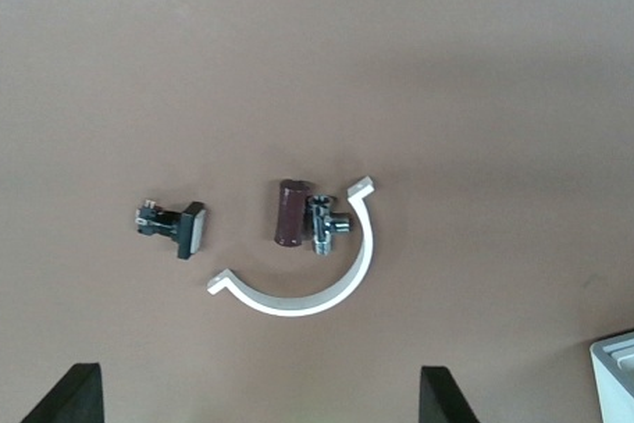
* **forward distance from the gripper tips along the gripper's pointing direction to the brown cylinder @ 295,192:** 0.349 metres.
* **sideways move to the brown cylinder @ 295,192:** 0.010 metres right.
* **the brown cylinder @ 295,192 vertical misalignment, end effector frame:** 0.031 metres up.
